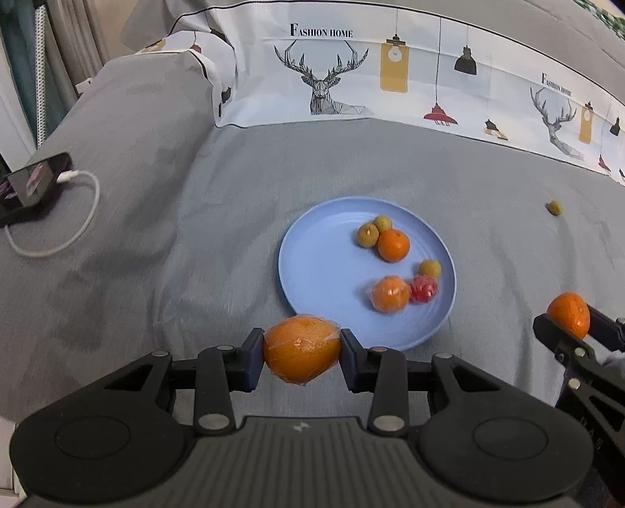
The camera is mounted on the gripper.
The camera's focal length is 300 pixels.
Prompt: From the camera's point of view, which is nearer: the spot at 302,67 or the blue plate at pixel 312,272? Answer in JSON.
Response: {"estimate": "blue plate at pixel 312,272"}

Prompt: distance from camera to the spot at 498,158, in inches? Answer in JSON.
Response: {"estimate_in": 19.4}

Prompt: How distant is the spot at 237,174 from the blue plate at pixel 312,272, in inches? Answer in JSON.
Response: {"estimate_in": 8.3}

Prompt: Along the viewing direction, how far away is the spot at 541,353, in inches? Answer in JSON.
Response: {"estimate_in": 10.8}

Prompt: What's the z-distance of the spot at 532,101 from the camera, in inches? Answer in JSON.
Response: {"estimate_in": 20.9}

